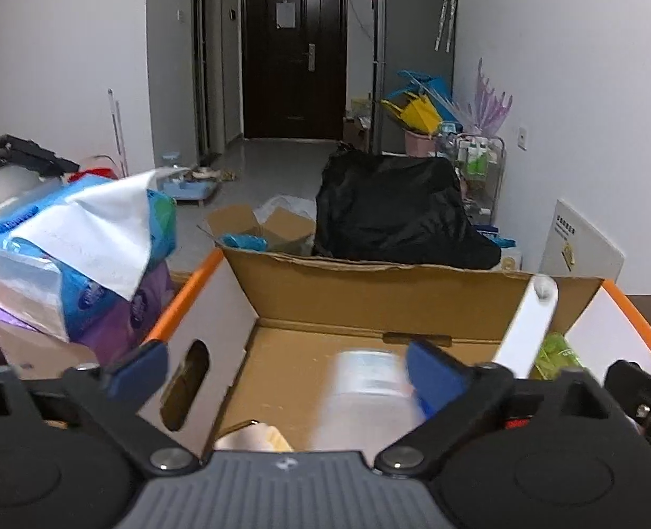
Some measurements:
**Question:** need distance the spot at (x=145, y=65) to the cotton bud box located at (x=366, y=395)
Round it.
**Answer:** About 2.6 metres

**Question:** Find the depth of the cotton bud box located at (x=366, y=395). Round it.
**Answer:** About 0.2 metres

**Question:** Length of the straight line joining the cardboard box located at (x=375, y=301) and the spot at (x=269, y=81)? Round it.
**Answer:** About 4.5 metres

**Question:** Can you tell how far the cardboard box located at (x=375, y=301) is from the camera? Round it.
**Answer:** About 0.3 metres

